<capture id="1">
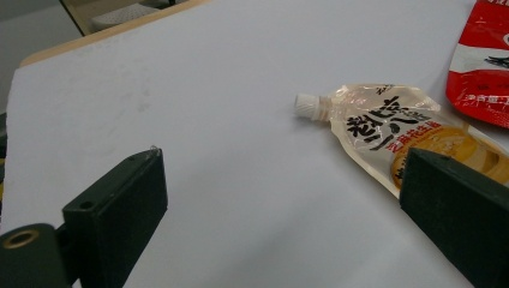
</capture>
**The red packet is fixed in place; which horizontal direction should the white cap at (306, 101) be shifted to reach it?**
right

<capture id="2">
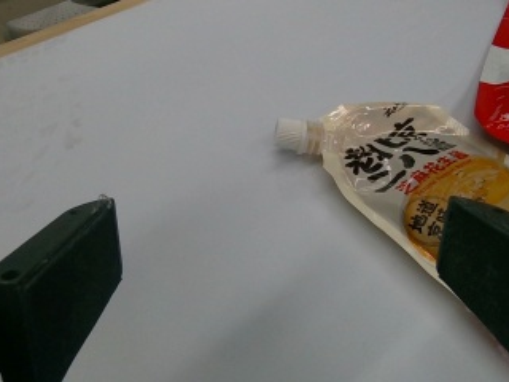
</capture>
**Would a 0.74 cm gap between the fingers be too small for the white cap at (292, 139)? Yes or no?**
yes

